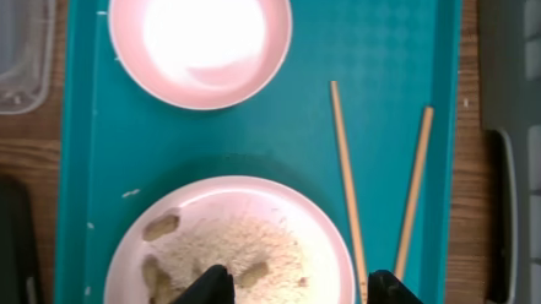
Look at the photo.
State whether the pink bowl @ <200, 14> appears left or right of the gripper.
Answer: left
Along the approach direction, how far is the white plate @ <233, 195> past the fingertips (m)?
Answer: about 0.193 meters
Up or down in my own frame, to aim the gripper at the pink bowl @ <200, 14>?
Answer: up
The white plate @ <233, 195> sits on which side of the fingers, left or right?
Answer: left
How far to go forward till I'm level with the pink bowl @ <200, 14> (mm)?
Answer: about 243 millimeters
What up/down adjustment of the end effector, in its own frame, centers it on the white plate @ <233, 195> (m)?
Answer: down 0.101 meters
